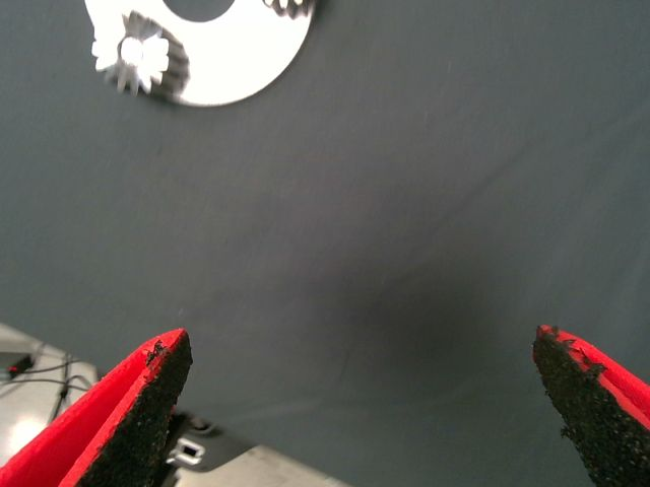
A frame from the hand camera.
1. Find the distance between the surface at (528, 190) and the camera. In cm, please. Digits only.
25.2
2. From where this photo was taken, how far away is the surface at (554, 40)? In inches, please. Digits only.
9.2
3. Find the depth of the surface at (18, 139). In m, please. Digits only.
0.255
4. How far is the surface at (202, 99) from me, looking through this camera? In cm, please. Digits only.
24.1
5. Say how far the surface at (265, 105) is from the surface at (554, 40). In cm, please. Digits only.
18.0
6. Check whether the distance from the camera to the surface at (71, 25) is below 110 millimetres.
Nope.
